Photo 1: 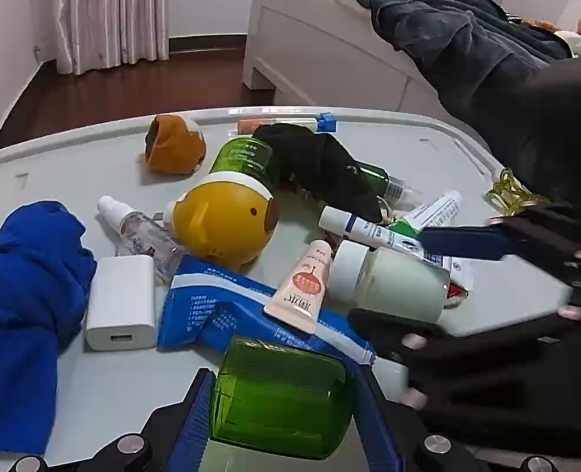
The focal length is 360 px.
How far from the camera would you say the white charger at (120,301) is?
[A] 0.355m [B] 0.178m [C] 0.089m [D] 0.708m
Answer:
[B]
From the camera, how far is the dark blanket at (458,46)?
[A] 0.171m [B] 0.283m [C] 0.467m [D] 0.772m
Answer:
[C]
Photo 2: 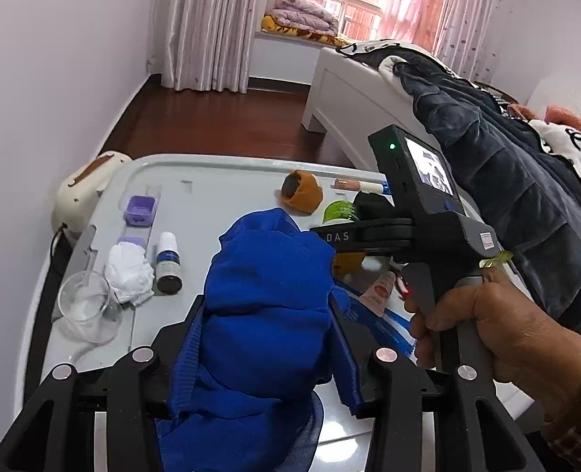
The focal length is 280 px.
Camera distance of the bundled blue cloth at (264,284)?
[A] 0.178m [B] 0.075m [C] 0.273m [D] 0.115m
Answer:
[D]
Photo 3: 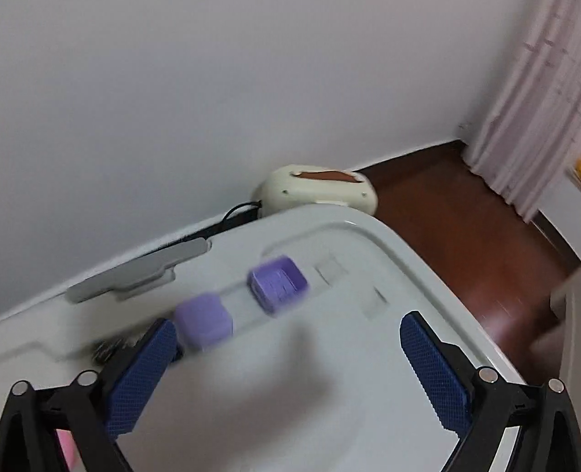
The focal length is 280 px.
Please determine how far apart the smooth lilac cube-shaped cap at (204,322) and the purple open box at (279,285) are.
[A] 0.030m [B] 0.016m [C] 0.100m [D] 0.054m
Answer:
[D]
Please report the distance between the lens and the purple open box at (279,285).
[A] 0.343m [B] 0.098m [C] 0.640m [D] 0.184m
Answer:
[D]
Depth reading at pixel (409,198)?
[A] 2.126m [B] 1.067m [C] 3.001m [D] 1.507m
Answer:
[B]
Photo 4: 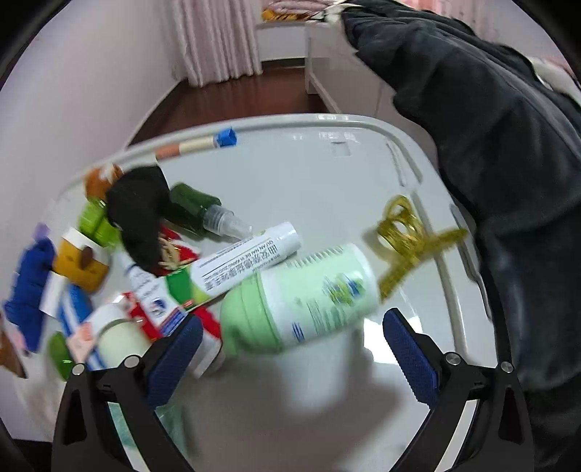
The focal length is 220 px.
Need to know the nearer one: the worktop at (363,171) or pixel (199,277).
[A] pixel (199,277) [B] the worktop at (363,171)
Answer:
[A]
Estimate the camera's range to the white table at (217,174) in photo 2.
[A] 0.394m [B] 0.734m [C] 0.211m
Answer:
[A]
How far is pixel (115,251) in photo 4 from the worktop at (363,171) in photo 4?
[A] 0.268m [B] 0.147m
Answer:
[A]
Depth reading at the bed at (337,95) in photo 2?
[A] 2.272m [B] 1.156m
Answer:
[B]
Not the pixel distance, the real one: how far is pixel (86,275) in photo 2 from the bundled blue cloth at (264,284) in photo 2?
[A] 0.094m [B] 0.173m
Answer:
[B]
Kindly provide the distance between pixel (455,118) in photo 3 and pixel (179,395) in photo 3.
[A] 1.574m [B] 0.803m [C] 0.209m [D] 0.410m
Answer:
[A]
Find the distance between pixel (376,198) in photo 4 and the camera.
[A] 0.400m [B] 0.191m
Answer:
[B]
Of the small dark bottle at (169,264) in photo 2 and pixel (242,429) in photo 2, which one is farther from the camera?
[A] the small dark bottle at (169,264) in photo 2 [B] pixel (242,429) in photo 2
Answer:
[A]
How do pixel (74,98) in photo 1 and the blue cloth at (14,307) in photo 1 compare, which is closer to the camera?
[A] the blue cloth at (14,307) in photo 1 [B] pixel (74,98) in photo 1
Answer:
[A]
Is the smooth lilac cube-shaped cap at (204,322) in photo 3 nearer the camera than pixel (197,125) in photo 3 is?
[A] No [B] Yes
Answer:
[B]
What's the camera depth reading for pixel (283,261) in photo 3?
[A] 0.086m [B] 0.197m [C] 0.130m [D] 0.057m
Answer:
[B]
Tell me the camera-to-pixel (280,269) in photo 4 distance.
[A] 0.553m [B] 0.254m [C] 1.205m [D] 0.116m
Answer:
[D]
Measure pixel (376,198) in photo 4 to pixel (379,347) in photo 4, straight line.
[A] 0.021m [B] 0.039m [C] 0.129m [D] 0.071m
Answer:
[C]
